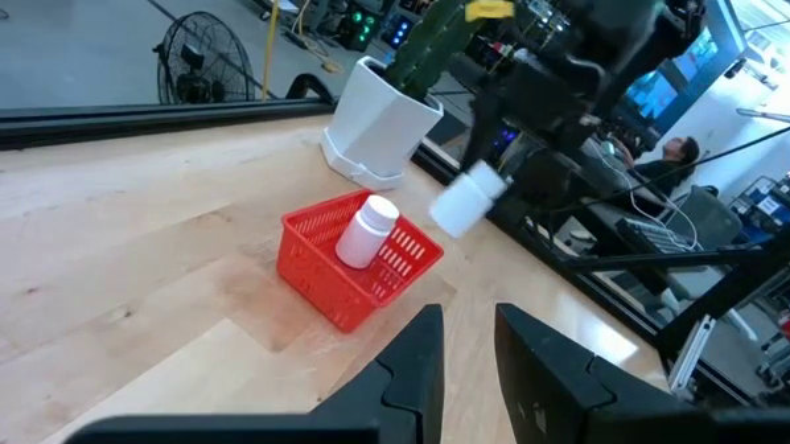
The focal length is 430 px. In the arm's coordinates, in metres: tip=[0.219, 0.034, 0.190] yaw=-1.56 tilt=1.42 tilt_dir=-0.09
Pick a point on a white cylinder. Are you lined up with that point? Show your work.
White cylinder: pixel (367, 230)
Where the gripper would land if lowered straight down: below the image
Gap right in the image: about 0.015 m
Gap up in the image: about 0.280 m
Image right, in the arm's axes = (cos(yaw), sin(yaw)) = (cos(-1.56), sin(-1.56)) = (0.011, -1.000)
Image up, in the arm's axes = (-sin(yaw), cos(yaw)) = (1.000, 0.011)
Move = gap right * image right + gap up * image up = 0.015 * (0.011, -1.000) + 0.280 * (1.000, 0.011) = (0.280, -0.012) m
Target = tip + move = (0.219, 0.034) + (0.280, -0.012) = (0.499, 0.022) m
Distance to move = sqrt(0.280^2 + (-0.012)^2) = 0.280 m
Lined up (within 0.02 m)? 0.280 >= 0.02, so no
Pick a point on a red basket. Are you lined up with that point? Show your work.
Red basket: pixel (348, 291)
Where the gripper would land if lowered straight down: below the image
Gap right in the image: about 0.015 m
Gap up in the image: about 0.197 m
Image right, in the arm's axes = (cos(yaw), sin(yaw)) = (cos(-1.56), sin(-1.56)) = (0.011, -1.000)
Image up, in the arm's axes = (-sin(yaw), cos(yaw)) = (1.000, 0.011)
Move = gap right * image right + gap up * image up = 0.015 * (0.011, -1.000) + 0.197 * (1.000, 0.011) = (0.197, -0.013) m
Target = tip + move = (0.219, 0.034) + (0.197, -0.013) = (0.416, 0.021) m
Distance to move = sqrt(0.197^2 + (-0.013)^2) = 0.197 m
Lined up (within 0.02 m)? 0.197 >= 0.02, so no
